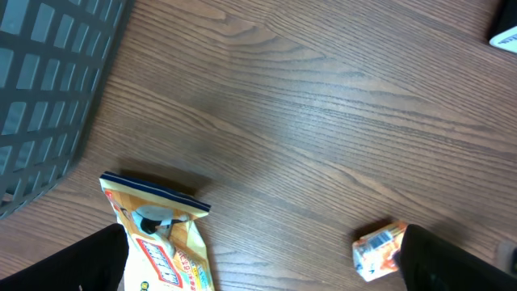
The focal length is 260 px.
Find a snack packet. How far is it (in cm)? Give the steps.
Location: (376, 247)
Opposite edges: (375, 231), (391, 271)
Span in pixels = sqrt((391 - 375)^2 + (271 - 231)^2) = 43 px
Physical span: about 5.4 cm
Distance = focal length * physical span / span in pixels = 260 * 5.4 / 43 = 32.7 cm
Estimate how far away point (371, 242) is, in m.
0.339
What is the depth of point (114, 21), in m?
0.270
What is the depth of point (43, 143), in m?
0.236
